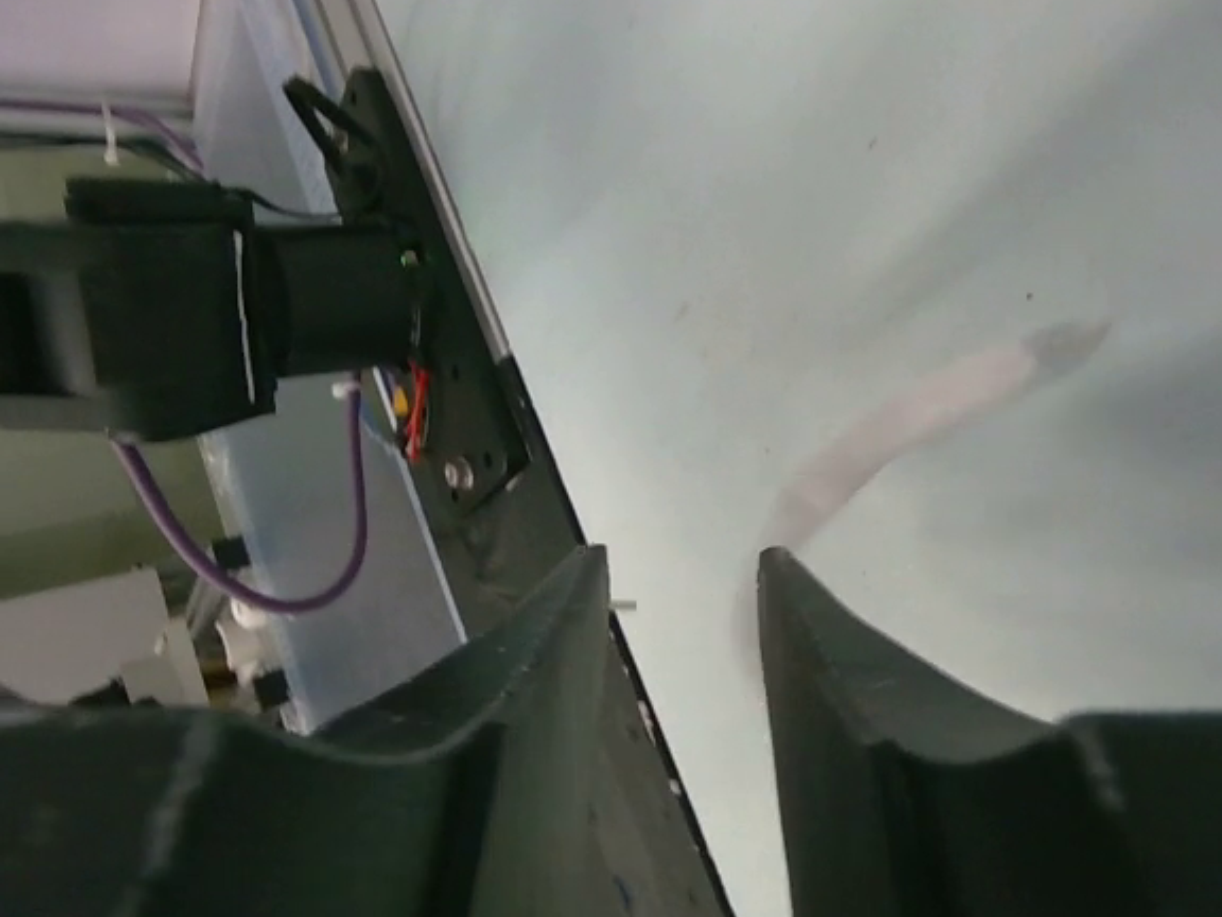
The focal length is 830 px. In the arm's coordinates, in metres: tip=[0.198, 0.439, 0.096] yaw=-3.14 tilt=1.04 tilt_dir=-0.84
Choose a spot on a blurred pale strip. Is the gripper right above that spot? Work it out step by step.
Blurred pale strip: at (911, 425)
Going straight down, the gripper lands at: (919, 494)
Offset right in the picture: about -0.003 m
Offset up in the picture: about 0.016 m
Picture right, in the arm's axes = (cos(yaw), sin(yaw)) = (cos(-3.14), sin(-3.14)) = (-1.000, -0.002)
Picture up, in the arm's axes = (-sin(yaw), cos(yaw)) = (0.002, -1.000)
Move = offset right * picture right + offset up * picture up = -0.003 * (-1.000, -0.002) + 0.016 * (0.002, -1.000) = (0.003, -0.016) m
Target = tip + move = (0.198, 0.439) + (0.003, -0.016) = (0.201, 0.423) m
Length of the move = sqrt(0.003^2 + (-0.016)^2) = 0.016 m
Lined up (within 0.02 m)? 0.016 < 0.02, so yes
